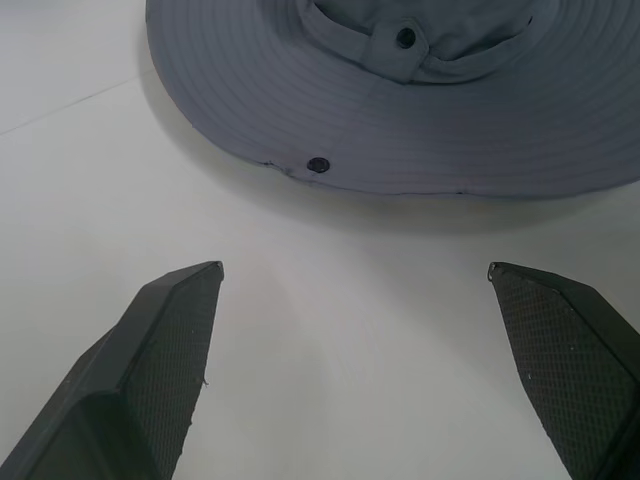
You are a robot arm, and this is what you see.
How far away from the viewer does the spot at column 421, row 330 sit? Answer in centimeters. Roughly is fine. Around 17 centimeters.
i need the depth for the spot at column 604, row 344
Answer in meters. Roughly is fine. About 0.06 meters.
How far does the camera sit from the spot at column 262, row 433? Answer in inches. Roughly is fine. I'd estimate 6 inches.
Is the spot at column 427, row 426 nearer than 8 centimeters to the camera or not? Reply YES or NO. NO.
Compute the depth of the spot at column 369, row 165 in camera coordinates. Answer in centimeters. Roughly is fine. About 18 centimeters.
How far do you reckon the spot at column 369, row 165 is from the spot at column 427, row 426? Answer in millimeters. Around 112 millimeters, point to point.
